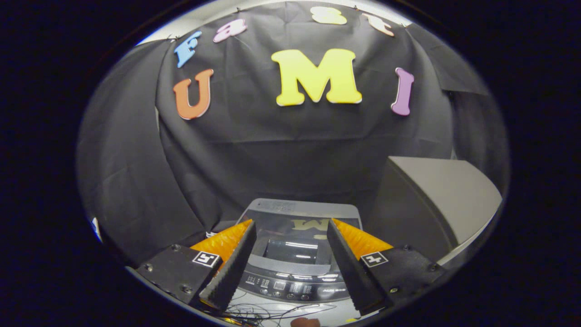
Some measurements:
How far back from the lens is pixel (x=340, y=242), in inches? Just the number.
4.0

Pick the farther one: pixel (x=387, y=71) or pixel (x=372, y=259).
pixel (x=387, y=71)

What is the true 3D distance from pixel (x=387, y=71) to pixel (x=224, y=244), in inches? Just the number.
29.6

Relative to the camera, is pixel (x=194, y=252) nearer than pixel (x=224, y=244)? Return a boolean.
True

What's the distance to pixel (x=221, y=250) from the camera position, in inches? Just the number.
3.1

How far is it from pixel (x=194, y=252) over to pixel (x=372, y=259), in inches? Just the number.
4.5

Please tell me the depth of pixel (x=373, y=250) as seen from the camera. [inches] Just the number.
3.0

